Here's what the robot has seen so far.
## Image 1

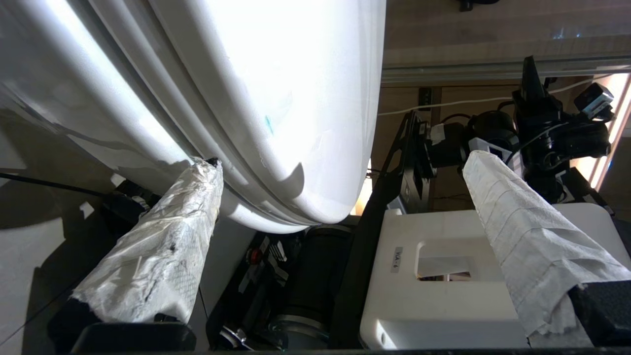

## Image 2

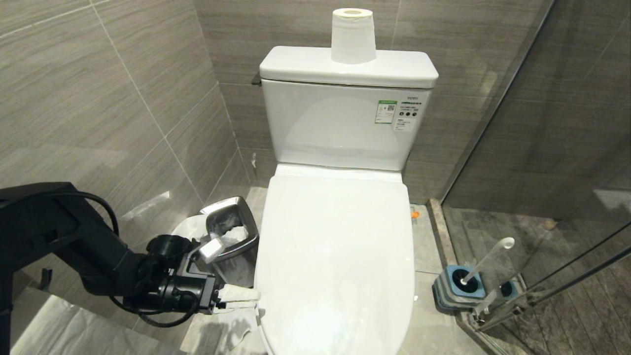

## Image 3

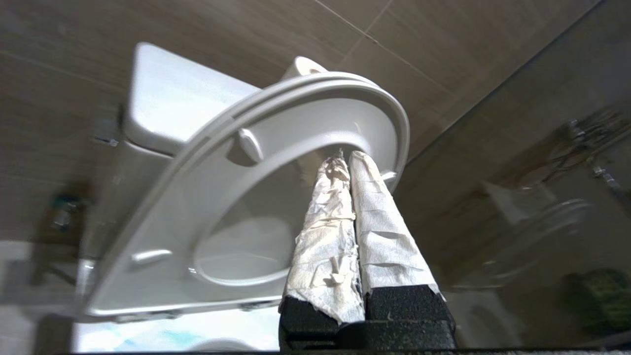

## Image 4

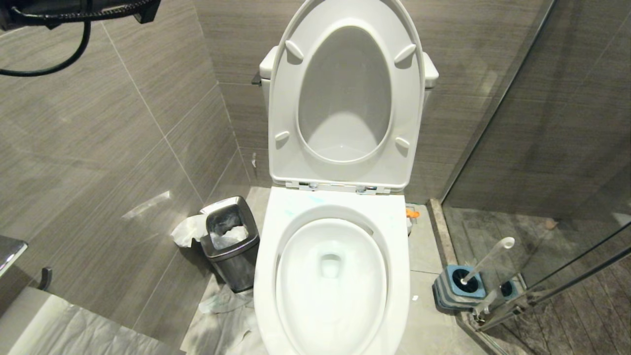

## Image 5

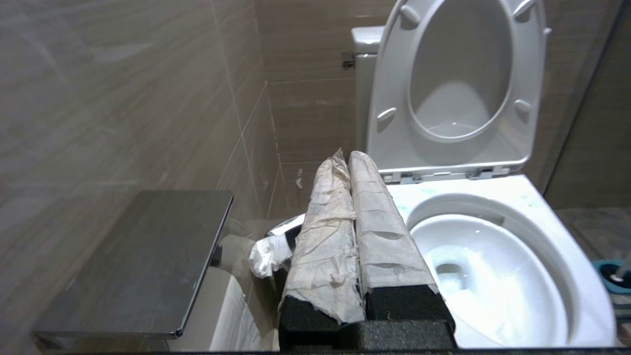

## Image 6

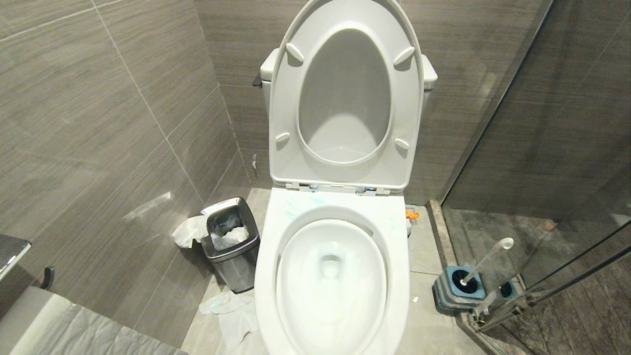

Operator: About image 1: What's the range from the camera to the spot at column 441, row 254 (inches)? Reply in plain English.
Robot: Roughly 16.2 inches.
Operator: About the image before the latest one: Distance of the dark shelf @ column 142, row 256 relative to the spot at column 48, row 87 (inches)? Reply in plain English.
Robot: That's roughly 5.9 inches.
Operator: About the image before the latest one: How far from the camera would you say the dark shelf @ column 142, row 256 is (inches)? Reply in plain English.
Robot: Estimated at 10.9 inches.
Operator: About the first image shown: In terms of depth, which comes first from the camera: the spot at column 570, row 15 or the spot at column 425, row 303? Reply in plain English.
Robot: Should be the spot at column 425, row 303.
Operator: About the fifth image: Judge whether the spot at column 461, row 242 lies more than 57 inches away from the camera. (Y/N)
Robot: N.
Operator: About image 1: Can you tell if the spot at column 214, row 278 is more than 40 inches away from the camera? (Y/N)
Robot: N.
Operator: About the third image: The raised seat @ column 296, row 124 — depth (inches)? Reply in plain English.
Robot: 14.0 inches.
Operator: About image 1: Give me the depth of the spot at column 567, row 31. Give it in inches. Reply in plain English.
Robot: 46.8 inches.
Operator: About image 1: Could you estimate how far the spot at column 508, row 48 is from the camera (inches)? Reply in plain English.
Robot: It's about 38.6 inches away.
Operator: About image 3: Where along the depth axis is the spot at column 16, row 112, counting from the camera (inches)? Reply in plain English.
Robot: Estimated at 21.1 inches.
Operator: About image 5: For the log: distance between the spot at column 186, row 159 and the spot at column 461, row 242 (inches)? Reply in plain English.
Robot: It comes to 25.8 inches.
